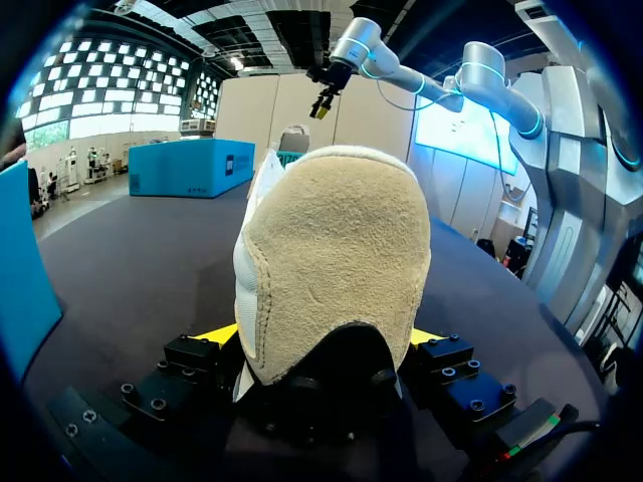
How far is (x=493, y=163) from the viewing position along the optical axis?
1306 millimetres

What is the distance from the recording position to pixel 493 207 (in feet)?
6.98

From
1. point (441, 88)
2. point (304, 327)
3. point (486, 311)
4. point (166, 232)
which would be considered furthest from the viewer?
point (441, 88)

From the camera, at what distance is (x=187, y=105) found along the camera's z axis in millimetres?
3876

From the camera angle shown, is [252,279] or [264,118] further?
[264,118]

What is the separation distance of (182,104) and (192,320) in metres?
6.36

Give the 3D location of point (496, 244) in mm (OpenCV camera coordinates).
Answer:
(2457, -22, 2192)

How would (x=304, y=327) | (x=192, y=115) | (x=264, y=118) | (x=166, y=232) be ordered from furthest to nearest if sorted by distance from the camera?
(x=192, y=115) → (x=264, y=118) → (x=166, y=232) → (x=304, y=327)

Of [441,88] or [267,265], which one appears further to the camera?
[441,88]

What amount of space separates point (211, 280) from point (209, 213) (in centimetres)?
21.8

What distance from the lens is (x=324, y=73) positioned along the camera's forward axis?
17.38 inches

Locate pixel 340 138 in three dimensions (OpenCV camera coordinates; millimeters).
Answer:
(217, -1150, 2052)

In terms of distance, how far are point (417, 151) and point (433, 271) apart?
7.097 feet

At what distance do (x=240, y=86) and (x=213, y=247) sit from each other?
2.81 metres

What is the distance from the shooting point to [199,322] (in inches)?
5.25

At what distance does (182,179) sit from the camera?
41.2 centimetres

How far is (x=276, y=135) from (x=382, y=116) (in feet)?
3.98

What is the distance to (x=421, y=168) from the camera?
2.01 metres

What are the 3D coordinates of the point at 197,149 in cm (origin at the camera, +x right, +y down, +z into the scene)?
(-27.4, -21.8, 38.4)

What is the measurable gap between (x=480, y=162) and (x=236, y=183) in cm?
197.0

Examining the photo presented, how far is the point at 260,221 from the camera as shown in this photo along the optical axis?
0.06 metres

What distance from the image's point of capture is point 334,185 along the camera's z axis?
0.183 ft
